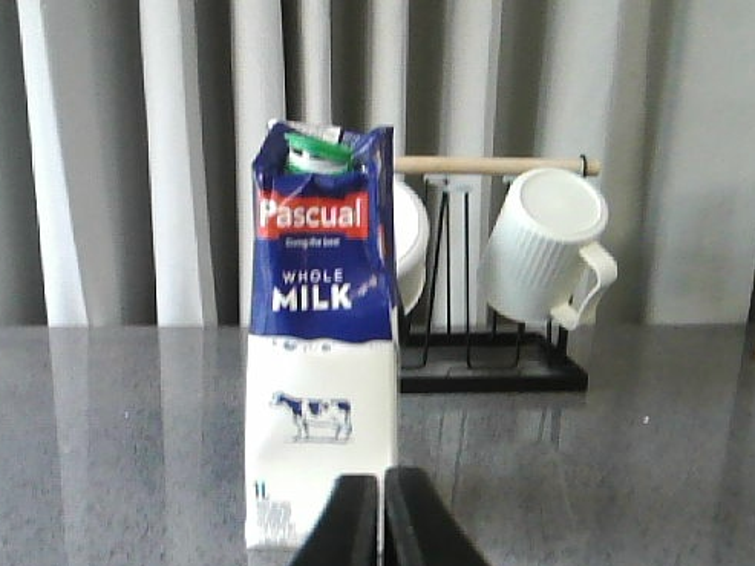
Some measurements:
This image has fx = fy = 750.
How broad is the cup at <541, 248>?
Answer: Measured across, the cup at <541, 248> comes to 3.7 inches.
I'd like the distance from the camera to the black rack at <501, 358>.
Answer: The camera's distance to the black rack at <501, 358> comes out to 26.3 inches.
